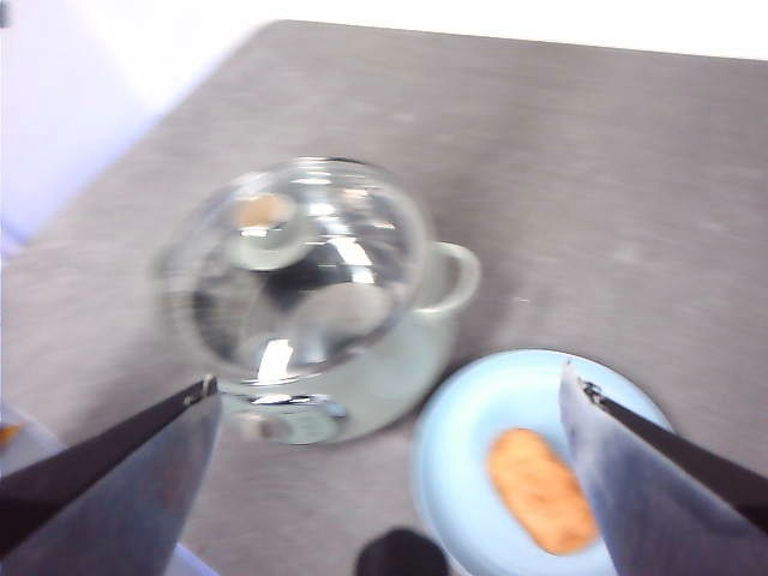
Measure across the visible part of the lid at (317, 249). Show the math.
Physical size ≈ 22.0 cm
Endpoints: (192, 351), (396, 186)
Apparent size = √((396 - 192)² + (351 - 186)²) = 262 px
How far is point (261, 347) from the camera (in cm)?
54.0
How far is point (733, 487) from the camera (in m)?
0.083
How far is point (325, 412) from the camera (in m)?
0.422
